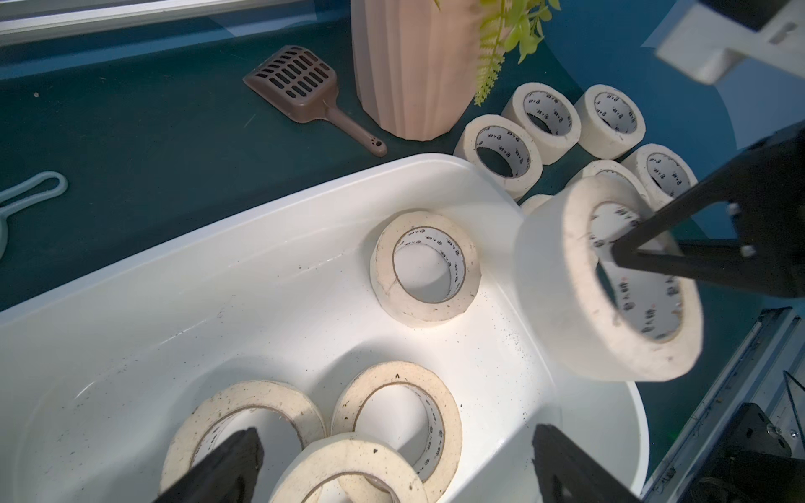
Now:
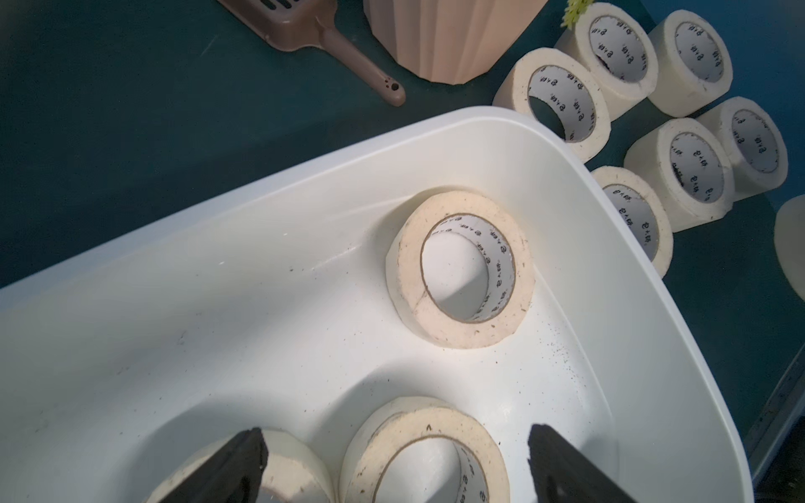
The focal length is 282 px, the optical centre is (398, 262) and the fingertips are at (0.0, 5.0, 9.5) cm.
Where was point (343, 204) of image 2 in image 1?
[338, 217]
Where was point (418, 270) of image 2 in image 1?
[391, 264]
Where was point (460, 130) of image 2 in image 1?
[415, 168]
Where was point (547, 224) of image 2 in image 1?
[488, 233]
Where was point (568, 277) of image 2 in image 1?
[510, 274]
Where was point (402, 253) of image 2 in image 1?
[379, 253]
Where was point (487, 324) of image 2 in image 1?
[444, 304]
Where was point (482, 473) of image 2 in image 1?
[439, 413]
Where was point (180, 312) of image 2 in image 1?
[222, 293]
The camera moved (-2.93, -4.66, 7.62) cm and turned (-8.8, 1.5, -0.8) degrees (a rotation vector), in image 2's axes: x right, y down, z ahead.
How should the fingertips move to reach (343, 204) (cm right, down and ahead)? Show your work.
Same point in image 1: (338, 217)
Lens distortion: small
Without the rotation = (338, 217) rotated by (8.8, -1.5, 0.8) degrees = (329, 170)
Disparity in y = 170 − 204 = -34 px
Pixels from centre = 170 − 262 = -92 px
Depth = (focal length × move down − pixels from centre × move ahead) / disparity = (282 × (-4.66) − (-92) × 7.62) / (-34) = (-1314.12 − (-701.04)) / (-34) = -613.08 / (-34) = 18.0 cm
Right of the camera ≈ -3.5 cm
Down from the camera ≈ -3.5 cm
From the fingertips = (right, down, depth) − fingertips = (-3.5, -3.5, 18.0) − (0.0, 5.0, 9.5) = (-3.5, -8.5, 8.5) cm
If I closed now, would that point be between the fingertips? no
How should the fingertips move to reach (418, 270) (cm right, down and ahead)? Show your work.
Same point in image 1: (391, 264)
Lens distortion: small
Without the rotation = (391, 264) rotated by (8.8, -1.5, 0.8) degrees = (384, 220)
Disparity in y = 220 − 270 = -50 px
Pixels from centre = 220 − 262 = -42 px
Depth = (focal length × move down − pixels from centre × move ahead) / disparity = (282 × (-4.66) − (-42) × 7.62) / (-50) = (-1314.12 − (-320.04)) / (-50) = -994.08 / (-50) = 19.9 cm
Right of the camera = (x − centre x) × depth / focal length = (418 − 398) × 19.9 / 282 = 1.4 cm
Down from the camera = (y − centre y) × depth / focal length = (270 − 262) × 19.9 / 282 = 0.6 cm
From the fingertips = (right, down, depth) − fingertips = (1.4, 0.6, 19.9) − (0.0, 5.0, 9.5) = (1.4, -4.4, 10.4) cm
If I closed now, would that point be between the fingertips? no
